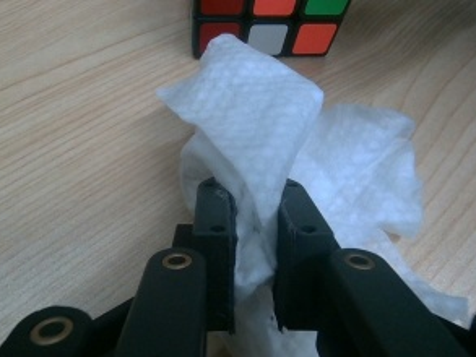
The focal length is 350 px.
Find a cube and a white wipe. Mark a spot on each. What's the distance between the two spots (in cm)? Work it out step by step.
Cube: pixel (286, 28), depth: about 13.1 cm
White wipe: pixel (265, 140), depth: about 7.8 cm
Gap across the image: about 5.2 cm
Depth gap = 13.1 - 7.8 = 5.3 cm
Straight-line distance = sqrt(gap across the image^2 + depth gap^2) = sqrt(5.2^2 + 5.3^2) = 7.4 cm
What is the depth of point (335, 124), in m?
0.107
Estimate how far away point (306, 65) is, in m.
0.145
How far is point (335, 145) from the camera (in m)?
0.105
